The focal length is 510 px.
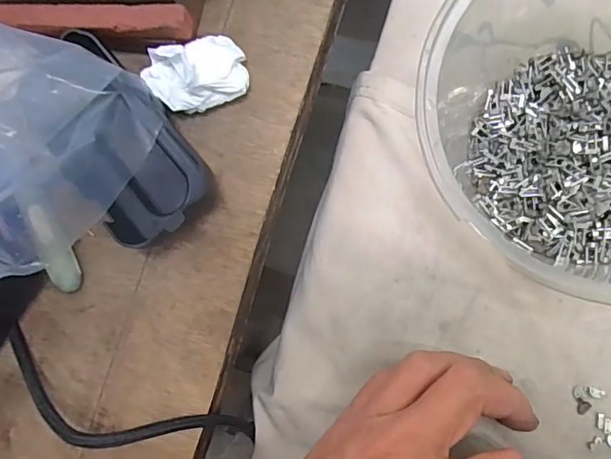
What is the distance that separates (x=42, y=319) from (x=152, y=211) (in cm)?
8.0

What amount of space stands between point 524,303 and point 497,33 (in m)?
0.138

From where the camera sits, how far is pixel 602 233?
21.1 cm

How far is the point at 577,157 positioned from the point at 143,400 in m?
0.227

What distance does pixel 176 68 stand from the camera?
239 millimetres

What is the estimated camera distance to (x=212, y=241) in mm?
244

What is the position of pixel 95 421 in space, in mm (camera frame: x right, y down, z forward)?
(-99, 91, 249)

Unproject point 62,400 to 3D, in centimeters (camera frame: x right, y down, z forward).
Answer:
(-11.7, 8.2, 25.4)

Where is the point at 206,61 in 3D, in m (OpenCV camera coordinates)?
(-0.044, -0.076, 0.232)

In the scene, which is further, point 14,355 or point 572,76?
point 14,355

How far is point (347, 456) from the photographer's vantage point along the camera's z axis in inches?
7.52

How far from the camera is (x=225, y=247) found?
0.243 m

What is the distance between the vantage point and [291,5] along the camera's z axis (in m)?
0.249

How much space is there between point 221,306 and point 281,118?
93 millimetres

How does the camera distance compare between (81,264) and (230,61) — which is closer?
(230,61)

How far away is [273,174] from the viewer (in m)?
0.241

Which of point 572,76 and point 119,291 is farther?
point 119,291

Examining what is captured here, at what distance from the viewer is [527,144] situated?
22.6 centimetres

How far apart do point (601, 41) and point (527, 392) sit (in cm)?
17.4

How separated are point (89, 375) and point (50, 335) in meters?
0.030

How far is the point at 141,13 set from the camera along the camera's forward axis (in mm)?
237
